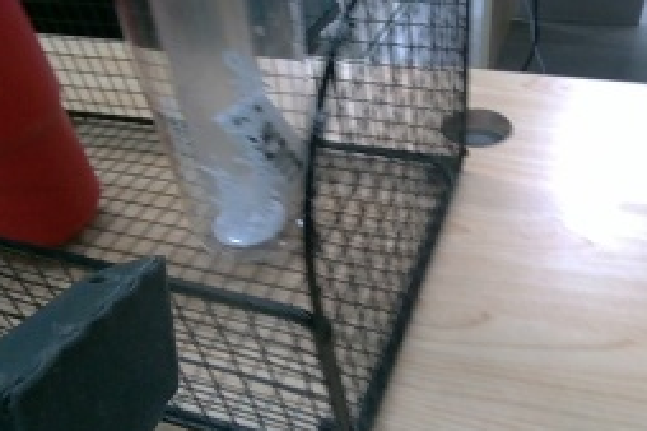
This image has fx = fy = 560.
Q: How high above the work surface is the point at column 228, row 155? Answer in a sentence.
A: It's 81 mm up.
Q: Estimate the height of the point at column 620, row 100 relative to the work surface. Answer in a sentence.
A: Its height is 0 mm.
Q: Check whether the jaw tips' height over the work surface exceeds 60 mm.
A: Yes.
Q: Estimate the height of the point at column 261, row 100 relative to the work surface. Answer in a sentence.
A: It's 102 mm up.
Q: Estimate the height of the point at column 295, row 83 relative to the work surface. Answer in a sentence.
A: Its height is 102 mm.
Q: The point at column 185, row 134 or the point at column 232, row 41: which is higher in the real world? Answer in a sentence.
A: The point at column 232, row 41 is higher.
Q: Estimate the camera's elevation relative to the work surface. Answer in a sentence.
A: The camera is at 217 mm.
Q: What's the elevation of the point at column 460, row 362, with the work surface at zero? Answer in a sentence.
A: It's 0 mm up.
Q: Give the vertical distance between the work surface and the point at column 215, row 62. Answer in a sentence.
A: It's 122 mm up.
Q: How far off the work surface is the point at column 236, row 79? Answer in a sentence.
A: It's 114 mm up.
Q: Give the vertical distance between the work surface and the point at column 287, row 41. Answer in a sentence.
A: Its height is 121 mm.
